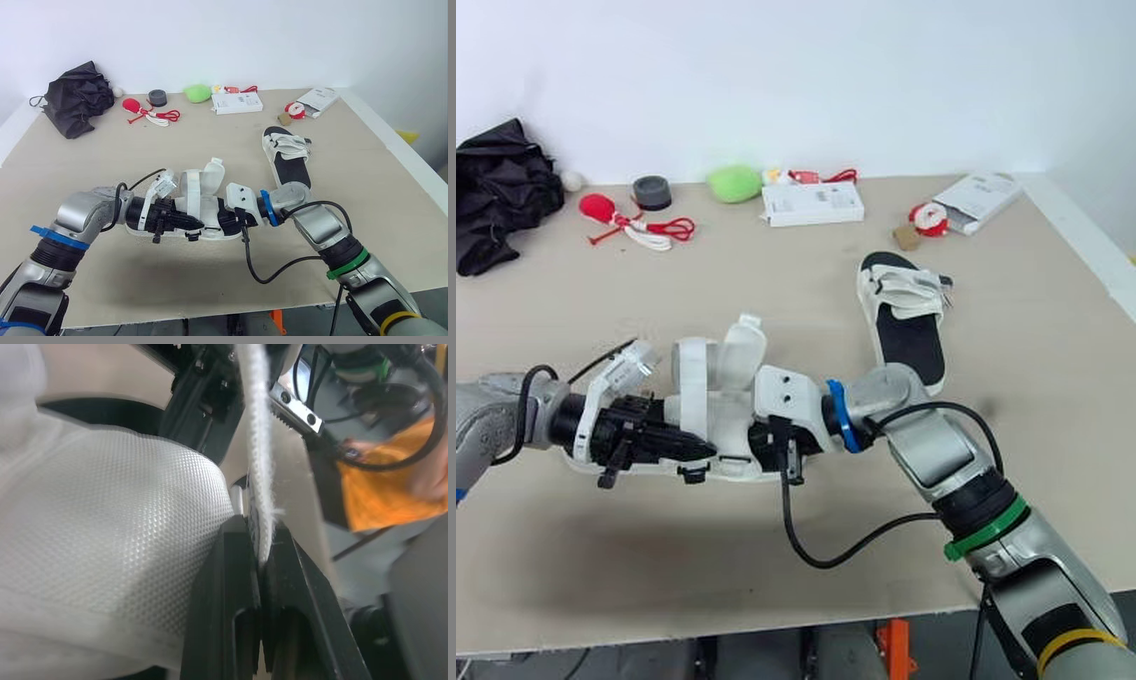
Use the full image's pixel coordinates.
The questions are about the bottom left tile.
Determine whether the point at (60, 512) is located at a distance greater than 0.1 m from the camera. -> No
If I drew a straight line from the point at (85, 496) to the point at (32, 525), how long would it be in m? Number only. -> 0.016
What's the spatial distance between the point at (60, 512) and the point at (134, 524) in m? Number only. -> 0.020
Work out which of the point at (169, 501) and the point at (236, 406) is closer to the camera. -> point at (169, 501)
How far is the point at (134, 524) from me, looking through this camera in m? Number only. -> 0.079
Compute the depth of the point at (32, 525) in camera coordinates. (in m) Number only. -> 0.071
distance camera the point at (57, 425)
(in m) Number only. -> 0.095
